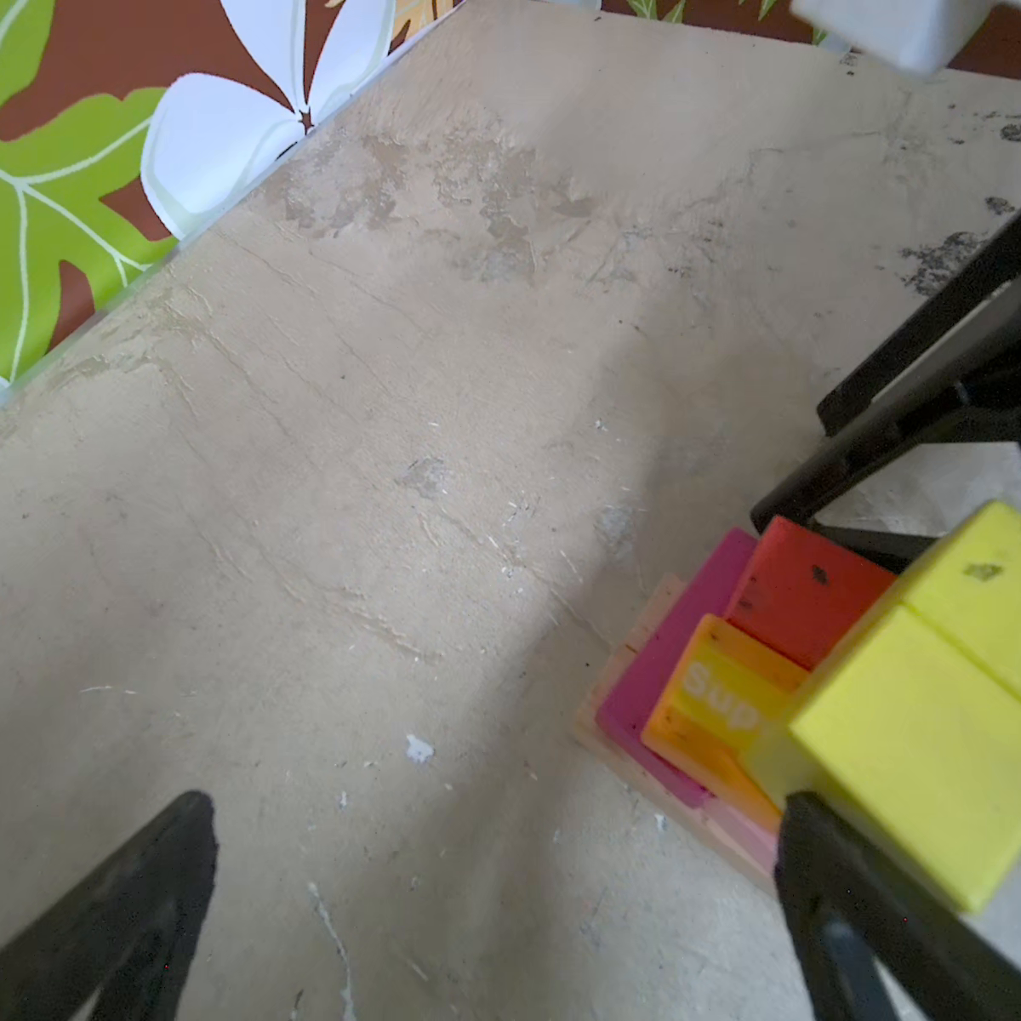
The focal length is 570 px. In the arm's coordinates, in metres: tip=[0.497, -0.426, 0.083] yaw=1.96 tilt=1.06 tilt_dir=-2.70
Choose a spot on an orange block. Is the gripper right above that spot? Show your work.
Orange block: at (718, 698)
Spot straight below the gripper: (517, 864)
Error right in the image ≈ 0.045 m
Error up in the image ≈ 0.024 m
Image right, in the arm's axes = (cos(yaw), sin(yaw)) = (cos(1.96), sin(1.96)) = (-0.379, 0.925)
Image up, in the arm's axes = (-sin(yaw), cos(yaw)) = (-0.925, -0.379)
Move = error right × image right + error up × image up = 0.045 × (-0.379, 0.925) + 0.024 × (-0.925, -0.379) = (-0.039, 0.033) m
Goal = tip + move = (0.497, -0.426) + (-0.039, 0.033) = (0.458, -0.393) m
Length of the move = √((-0.039)² + 0.033²) = 0.051 m
Lined up (within 0.02 m)? 0.051 ≥ 0.02, so no
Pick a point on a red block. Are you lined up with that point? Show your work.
Red block: at (806, 593)
Spot straight below the gripper: (517, 864)
Error right in the image ≈ 0.069 m
Error up in the image ≈ 0.045 m
Image right, in the arm's axes = (cos(yaw), sin(yaw)) = (cos(1.96), sin(1.96)) = (-0.379, 0.925)
Image up, in the arm's axes = (-sin(yaw), cos(yaw)) = (-0.925, -0.379)
Move = error right × image right + error up × image up = 0.069 × (-0.379, 0.925) + 0.045 × (-0.925, -0.379) = (-0.068, 0.047) m
Goal = tip + move = (0.497, -0.426) + (-0.068, 0.047) = (0.429, -0.379) m
Length of the move = √((-0.068)² + 0.047²) = 0.083 m
Lined up (within 0.02 m)? 0.083 ≥ 0.02, so no
